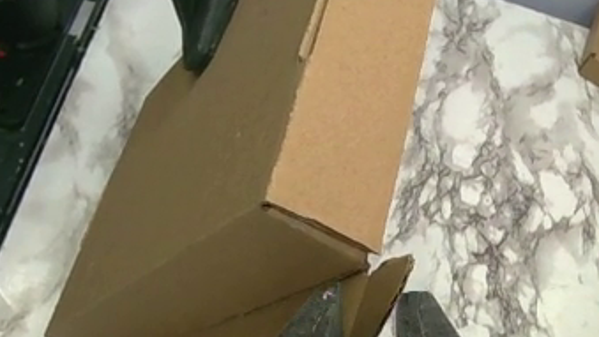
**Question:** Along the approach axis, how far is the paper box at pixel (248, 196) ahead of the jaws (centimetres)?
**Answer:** 2

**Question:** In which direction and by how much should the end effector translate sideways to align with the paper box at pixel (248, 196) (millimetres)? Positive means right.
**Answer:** -27

